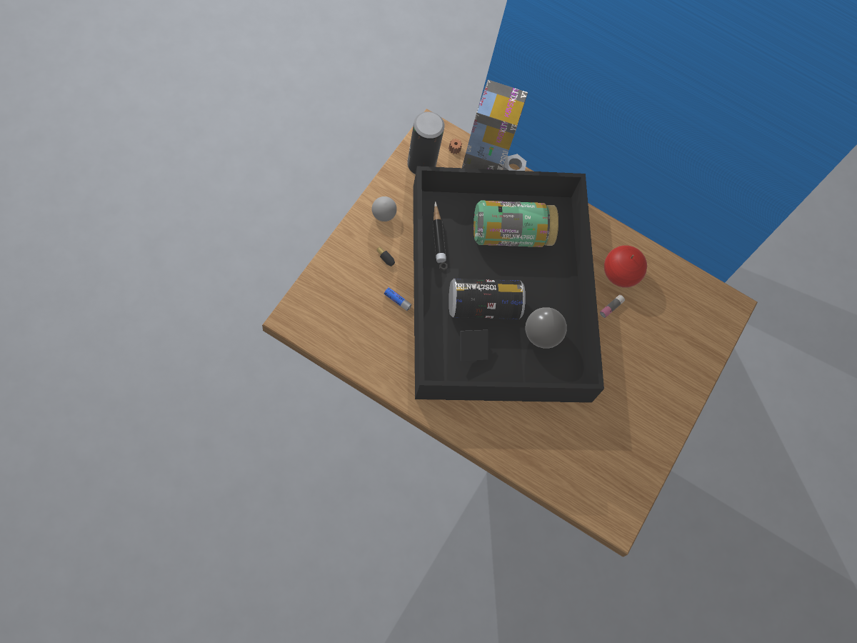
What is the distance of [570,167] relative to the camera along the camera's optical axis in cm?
230.0

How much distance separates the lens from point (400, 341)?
162.4cm

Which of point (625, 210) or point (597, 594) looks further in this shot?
point (625, 210)

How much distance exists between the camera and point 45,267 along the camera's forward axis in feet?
7.53

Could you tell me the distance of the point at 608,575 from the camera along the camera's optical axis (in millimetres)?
2165

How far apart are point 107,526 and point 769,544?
1.50 metres

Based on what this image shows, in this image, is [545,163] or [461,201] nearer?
[461,201]

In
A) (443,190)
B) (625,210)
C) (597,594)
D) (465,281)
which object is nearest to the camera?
(465,281)

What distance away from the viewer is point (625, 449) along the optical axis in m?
1.60

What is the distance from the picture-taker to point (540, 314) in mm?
1598

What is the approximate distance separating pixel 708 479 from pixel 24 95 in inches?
77.11

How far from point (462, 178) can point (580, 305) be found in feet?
1.00

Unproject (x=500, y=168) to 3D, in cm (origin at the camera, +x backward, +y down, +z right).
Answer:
(-169.1, -26.9, 12.6)

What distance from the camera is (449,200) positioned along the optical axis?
5.688 feet

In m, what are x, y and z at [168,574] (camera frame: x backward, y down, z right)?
(-2.063, 0.544, -0.559)

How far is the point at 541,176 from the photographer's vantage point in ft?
5.56

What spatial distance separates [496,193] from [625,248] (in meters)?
0.26
